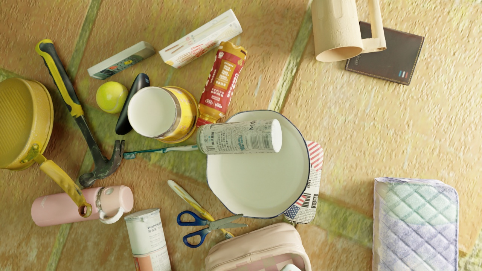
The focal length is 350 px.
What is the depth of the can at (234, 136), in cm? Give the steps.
Opposite edges: (196, 140), (282, 135)
True span ≈ 15.2 cm
Span in pixels = √((282 − 196)² + (140 − 135)²) = 86 px
Depth = focal length × true span / span in pixels = 350 × 15.2 / 86 = 61.9 cm
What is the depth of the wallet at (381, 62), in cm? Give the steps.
Opposite edges: (346, 60), (412, 76)
True span ≈ 12.7 cm
Span in pixels = √((412 − 346)² + (76 − 60)²) = 68 px
Depth = focal length × true span / span in pixels = 350 × 12.7 / 68 = 65.4 cm
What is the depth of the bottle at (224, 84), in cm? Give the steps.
Opposite edges: (228, 41), (198, 127)
True span ≈ 17.9 cm
Span in pixels = √((228 − 198)² + (127 − 41)²) = 91 px
Depth = focal length × true span / span in pixels = 350 × 17.9 / 91 = 68.8 cm
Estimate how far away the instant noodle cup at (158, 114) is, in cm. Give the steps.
Opposite edges: (127, 113), (198, 113)
True span ≈ 13.8 cm
Span in pixels = 198 − 127 = 71 px
Depth = focal length × true span / span in pixels = 350 × 13.8 / 71 = 68.0 cm
